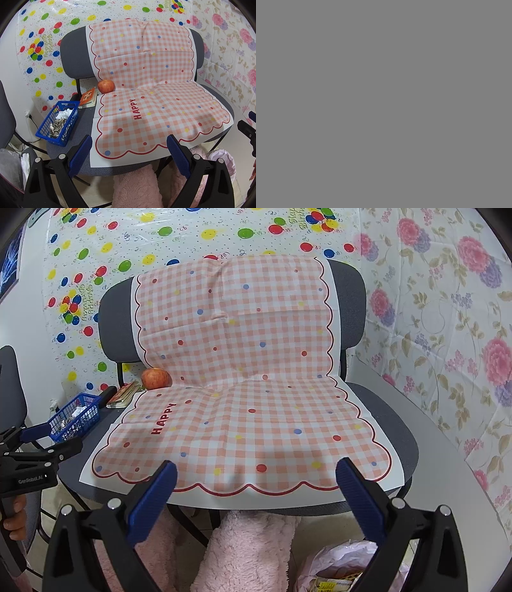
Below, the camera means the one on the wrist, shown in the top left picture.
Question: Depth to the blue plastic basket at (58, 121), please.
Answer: 27.0 cm

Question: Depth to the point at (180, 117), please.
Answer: 28.9 cm

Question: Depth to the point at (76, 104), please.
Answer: 31.3 cm

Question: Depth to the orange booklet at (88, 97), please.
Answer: 40.1 cm

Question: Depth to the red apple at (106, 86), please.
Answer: 43.7 cm

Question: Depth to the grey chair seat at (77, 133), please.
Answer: 28.2 cm

